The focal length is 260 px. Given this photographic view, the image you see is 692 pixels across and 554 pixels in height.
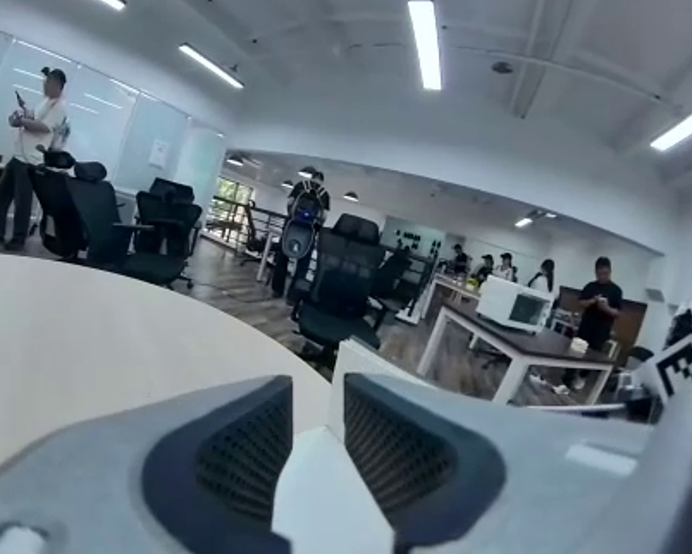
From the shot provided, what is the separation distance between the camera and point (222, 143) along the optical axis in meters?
4.652

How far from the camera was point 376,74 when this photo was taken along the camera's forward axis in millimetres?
3541

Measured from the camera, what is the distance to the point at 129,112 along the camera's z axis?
277.8 cm

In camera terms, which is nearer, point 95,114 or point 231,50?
point 95,114

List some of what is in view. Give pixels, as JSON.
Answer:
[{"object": "white page", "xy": [326, 515]}]

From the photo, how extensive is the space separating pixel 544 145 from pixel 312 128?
3731 millimetres

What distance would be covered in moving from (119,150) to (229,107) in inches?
96.93

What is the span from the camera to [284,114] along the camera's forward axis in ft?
14.107

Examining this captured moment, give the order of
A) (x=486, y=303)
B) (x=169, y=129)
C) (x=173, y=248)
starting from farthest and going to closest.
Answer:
(x=169, y=129) → (x=173, y=248) → (x=486, y=303)

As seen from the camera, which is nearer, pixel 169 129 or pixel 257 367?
pixel 257 367

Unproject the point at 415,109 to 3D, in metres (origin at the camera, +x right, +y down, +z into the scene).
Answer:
(1.144, -2.586, 3.542)

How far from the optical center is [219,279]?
9.720ft

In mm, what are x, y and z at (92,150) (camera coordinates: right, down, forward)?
(-3727, -1804, 2514)

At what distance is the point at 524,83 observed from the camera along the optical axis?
2460mm

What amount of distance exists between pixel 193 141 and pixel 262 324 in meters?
4.080

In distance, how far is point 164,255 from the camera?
1.732 metres

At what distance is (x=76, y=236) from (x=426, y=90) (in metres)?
4.720

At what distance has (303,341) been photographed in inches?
87.45
